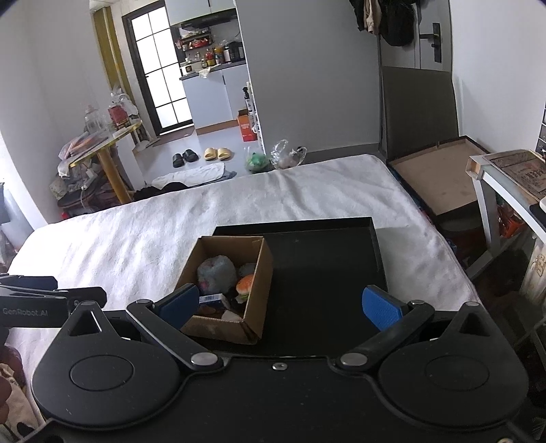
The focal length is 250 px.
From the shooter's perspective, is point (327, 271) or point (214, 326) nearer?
point (214, 326)

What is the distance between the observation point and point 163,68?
2.42 meters

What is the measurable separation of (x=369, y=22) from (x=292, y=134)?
89.9 cm

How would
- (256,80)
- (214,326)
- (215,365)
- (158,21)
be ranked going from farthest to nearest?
1. (158,21)
2. (256,80)
3. (214,326)
4. (215,365)

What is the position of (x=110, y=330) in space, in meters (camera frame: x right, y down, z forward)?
(-0.052, 0.033, 0.060)

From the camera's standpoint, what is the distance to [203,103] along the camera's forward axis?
7.903ft

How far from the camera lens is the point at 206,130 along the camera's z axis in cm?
260.9

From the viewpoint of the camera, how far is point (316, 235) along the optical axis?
57.6 centimetres

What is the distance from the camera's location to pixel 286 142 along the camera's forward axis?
154.1 cm

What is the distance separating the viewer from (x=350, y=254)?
1.703 ft

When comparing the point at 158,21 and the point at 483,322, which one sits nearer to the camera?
the point at 483,322

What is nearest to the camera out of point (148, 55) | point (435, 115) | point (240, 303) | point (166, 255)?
point (240, 303)

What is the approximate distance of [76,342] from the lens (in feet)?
0.16

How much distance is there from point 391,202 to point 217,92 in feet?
7.78

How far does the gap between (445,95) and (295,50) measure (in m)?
0.94

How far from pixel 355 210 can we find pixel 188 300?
57.5 cm

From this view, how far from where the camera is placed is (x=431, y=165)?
0.71m

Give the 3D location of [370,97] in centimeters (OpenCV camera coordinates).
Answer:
(62.0, -85.7, 150.0)

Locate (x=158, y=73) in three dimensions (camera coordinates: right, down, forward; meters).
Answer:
(-1.472, -1.837, 2.440)

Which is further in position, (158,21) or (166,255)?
(158,21)

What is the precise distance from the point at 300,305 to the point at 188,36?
118.86 inches

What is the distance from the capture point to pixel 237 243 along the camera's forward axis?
1.605ft

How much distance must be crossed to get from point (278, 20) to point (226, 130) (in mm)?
1537
